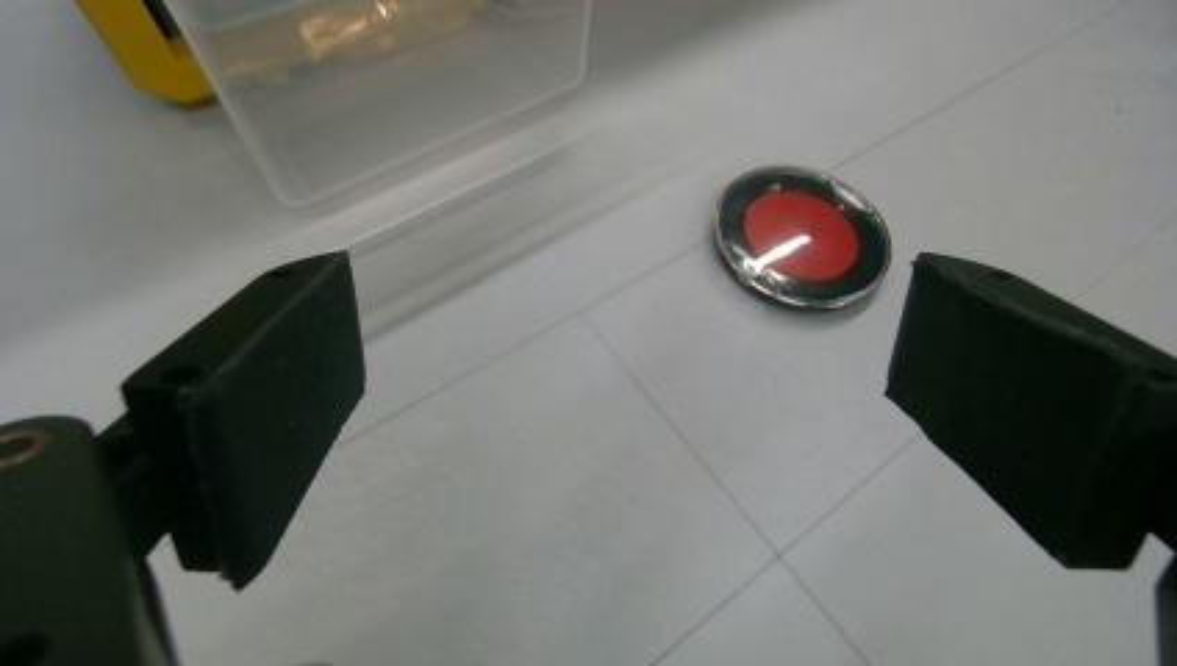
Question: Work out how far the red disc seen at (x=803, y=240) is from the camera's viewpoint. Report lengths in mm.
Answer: approx. 209 mm

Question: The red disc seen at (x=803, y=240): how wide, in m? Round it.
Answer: approx. 0.04 m

